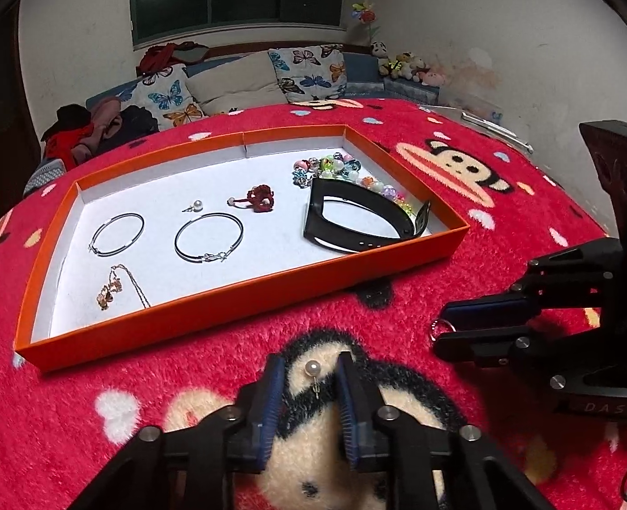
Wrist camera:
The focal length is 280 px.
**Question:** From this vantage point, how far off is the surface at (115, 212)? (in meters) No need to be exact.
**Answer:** ~0.20 meters

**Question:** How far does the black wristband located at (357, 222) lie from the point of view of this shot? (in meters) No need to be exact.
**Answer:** ~0.20 meters

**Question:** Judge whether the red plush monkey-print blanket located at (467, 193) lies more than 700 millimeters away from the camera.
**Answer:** No

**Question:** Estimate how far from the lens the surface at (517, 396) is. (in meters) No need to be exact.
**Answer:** ~0.11 meters

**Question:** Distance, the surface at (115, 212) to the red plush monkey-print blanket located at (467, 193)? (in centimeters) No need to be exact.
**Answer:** ~35 centimeters

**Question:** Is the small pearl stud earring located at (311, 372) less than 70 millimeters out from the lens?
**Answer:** No

